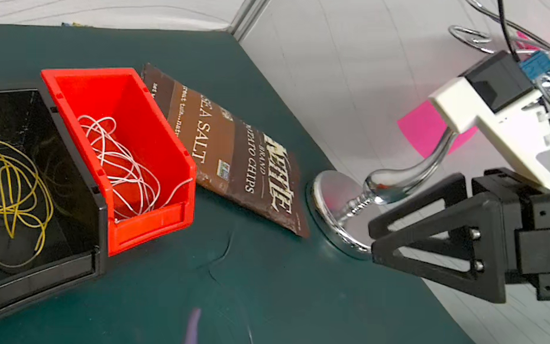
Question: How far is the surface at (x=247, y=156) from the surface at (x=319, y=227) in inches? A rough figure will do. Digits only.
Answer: 6

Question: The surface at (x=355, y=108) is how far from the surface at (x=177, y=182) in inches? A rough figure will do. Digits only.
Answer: 18

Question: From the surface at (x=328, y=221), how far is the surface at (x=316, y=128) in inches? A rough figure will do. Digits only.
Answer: 10

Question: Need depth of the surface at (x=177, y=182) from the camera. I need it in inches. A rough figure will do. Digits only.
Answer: 17

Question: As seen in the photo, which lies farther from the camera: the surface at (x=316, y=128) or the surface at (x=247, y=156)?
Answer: surface at (x=316, y=128)

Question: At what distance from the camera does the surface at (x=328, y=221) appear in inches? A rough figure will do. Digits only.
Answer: 25

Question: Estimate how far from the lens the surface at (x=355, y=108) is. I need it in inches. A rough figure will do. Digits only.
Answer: 32

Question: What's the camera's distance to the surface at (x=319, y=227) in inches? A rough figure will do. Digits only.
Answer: 25

